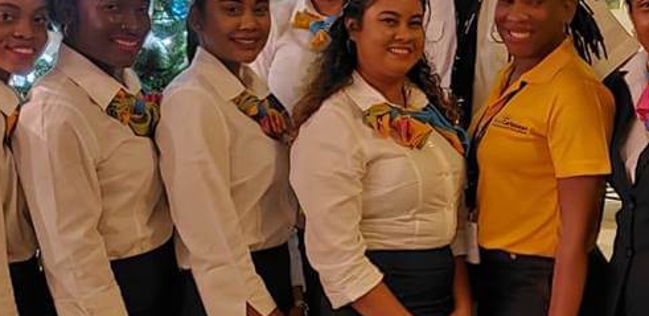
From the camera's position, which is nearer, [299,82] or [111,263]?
[111,263]

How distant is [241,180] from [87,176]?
0.31 m

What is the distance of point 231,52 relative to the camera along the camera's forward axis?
77.4 inches

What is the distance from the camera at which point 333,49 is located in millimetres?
1884

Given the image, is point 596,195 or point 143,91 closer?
point 596,195

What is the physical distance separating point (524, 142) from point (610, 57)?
63 cm

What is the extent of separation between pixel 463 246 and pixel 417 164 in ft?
0.85

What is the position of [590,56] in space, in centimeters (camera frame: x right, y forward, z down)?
(70, 214, -27)

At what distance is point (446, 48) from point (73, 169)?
1109mm

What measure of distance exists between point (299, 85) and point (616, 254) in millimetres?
1034

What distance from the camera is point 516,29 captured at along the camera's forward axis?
1816mm

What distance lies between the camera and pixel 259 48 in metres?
2.01

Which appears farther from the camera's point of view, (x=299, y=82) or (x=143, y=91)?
(x=299, y=82)

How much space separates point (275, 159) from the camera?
6.42ft

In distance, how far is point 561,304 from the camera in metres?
1.75

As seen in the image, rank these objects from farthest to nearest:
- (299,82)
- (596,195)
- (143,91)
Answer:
(299,82), (143,91), (596,195)

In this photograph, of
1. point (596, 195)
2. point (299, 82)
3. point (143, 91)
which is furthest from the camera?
point (299, 82)

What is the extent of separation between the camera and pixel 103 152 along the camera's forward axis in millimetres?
1845

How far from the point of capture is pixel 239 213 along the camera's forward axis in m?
1.93

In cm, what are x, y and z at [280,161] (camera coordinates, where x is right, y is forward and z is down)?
(-10, 198, 1)

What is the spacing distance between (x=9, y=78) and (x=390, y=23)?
0.84 meters

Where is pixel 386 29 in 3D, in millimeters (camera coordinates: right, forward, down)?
(134, 1808, -277)

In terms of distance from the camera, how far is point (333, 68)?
187 cm
